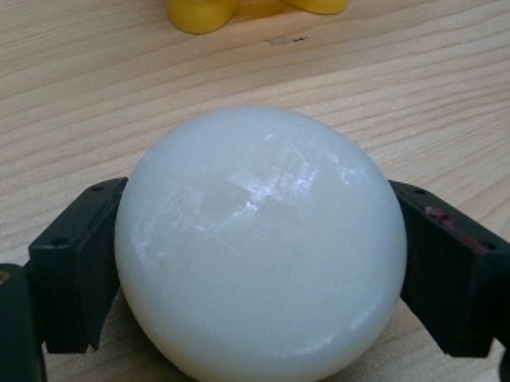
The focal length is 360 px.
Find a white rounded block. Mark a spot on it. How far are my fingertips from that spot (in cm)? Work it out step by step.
Where the fingertips would meet: at (247, 206), depth: about 11.4 cm
White rounded block: at (262, 232), depth: about 7.2 cm
Ahead = object depth - fingertip depth = 7.2 - 11.4 = -4.2 cm
Right of the fingertips: about -0.1 cm
Down from the fingertips: about 0.3 cm
Distance = sqrt(ahead^2 + right^2 + down^2) = sqrt((-4.2)^2 + (-0.1)^2 + 0.3^2) = 4.2 cm
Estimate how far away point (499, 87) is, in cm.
15.2
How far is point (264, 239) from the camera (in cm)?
7.1
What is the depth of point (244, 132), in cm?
8.2
